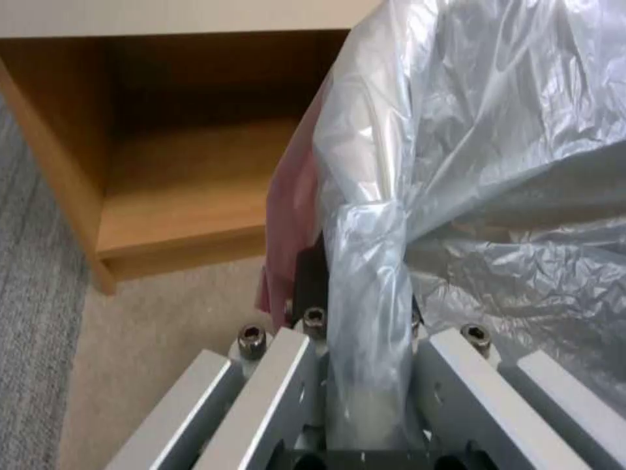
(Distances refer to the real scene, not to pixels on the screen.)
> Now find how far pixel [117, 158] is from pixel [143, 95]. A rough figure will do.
14 cm
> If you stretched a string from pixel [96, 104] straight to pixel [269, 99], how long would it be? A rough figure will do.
28 cm
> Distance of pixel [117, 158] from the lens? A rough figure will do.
48 cm
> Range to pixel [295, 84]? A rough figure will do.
65 cm
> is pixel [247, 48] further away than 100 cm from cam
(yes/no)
no
